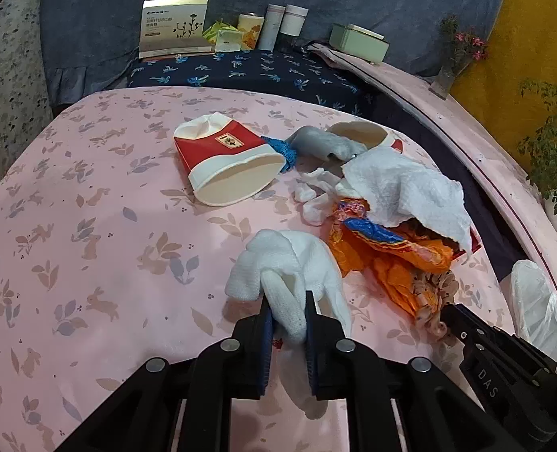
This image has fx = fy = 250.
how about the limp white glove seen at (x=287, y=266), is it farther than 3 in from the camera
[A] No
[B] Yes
B
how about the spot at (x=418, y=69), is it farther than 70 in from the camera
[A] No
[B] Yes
A
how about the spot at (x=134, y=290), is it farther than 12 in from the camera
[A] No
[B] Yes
A
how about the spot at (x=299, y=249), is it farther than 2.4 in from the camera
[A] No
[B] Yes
B
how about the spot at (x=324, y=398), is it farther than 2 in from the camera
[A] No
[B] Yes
B
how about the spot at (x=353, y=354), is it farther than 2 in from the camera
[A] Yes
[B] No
A
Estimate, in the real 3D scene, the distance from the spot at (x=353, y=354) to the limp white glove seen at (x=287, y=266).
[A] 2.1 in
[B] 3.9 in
A
